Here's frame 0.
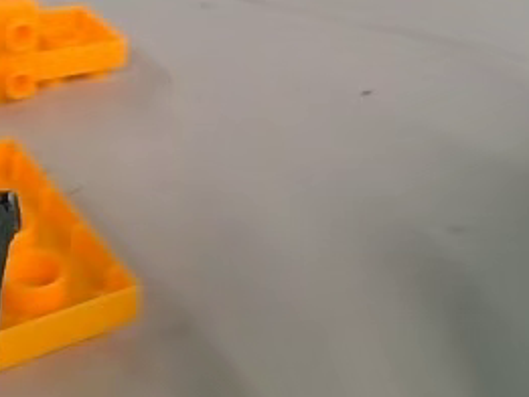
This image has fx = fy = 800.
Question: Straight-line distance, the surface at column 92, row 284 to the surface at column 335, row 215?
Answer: 0.077 m.

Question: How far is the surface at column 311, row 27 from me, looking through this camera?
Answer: 0.342 m.

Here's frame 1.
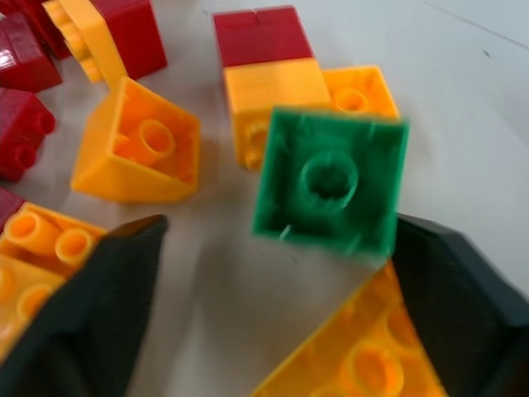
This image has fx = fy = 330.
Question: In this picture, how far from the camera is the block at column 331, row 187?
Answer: 0.088 m.

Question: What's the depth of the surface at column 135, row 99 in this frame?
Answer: 0.105 m.

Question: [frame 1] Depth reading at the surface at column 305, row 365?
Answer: 0.084 m.

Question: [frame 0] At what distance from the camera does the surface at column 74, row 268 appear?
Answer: 0.174 m.

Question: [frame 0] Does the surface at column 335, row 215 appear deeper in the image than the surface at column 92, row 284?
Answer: Yes.

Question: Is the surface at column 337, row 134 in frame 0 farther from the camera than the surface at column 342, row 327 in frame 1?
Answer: Yes.

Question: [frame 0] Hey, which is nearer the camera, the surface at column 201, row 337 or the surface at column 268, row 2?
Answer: The surface at column 201, row 337.

